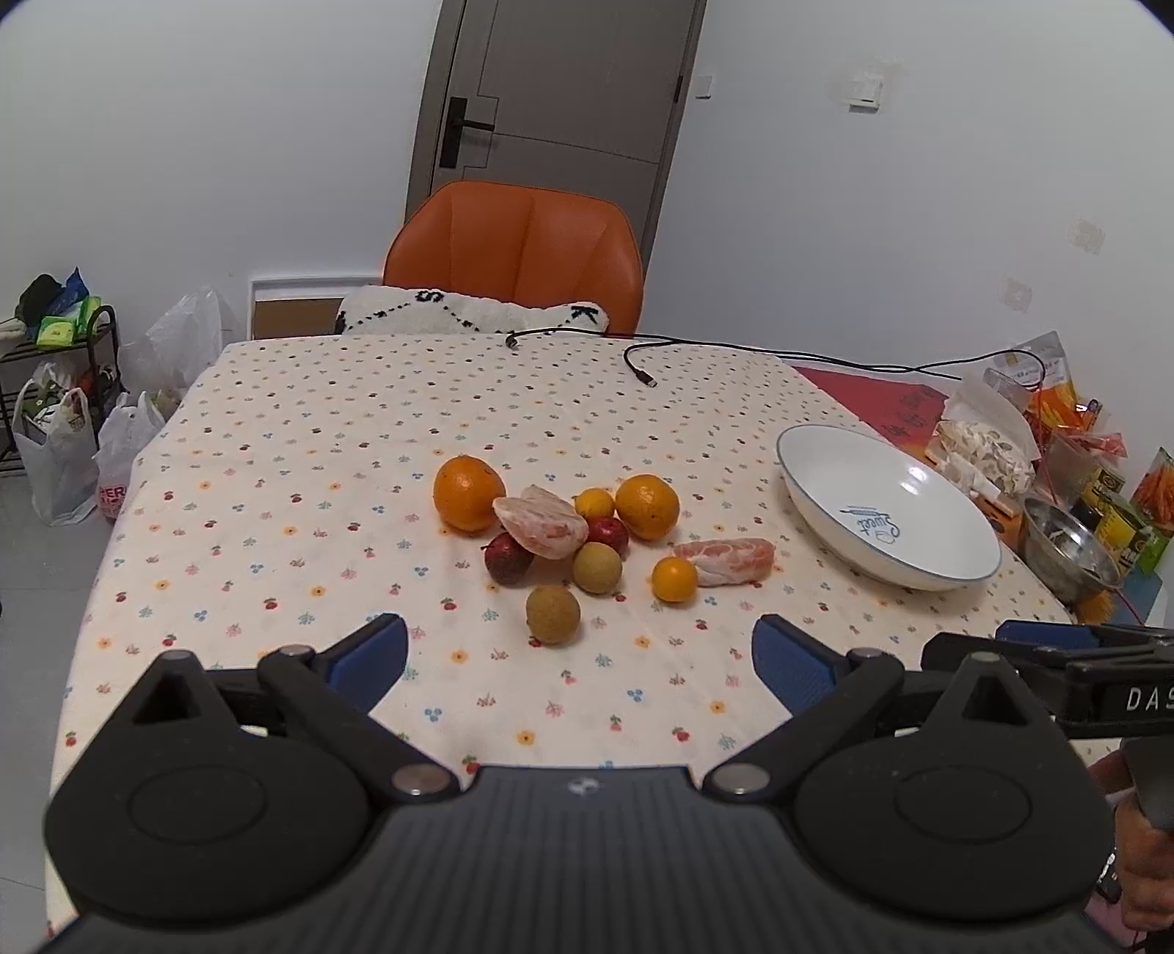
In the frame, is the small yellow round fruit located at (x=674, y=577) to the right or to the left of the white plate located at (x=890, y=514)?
left
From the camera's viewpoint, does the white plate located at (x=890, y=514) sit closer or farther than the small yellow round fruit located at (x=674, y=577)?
farther
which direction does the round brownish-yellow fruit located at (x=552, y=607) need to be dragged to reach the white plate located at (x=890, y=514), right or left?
right
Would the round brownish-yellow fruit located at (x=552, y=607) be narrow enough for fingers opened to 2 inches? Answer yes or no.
yes
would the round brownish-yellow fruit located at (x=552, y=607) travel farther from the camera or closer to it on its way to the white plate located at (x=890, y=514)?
farther
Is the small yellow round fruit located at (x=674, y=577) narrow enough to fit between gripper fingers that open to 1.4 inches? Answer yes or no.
yes
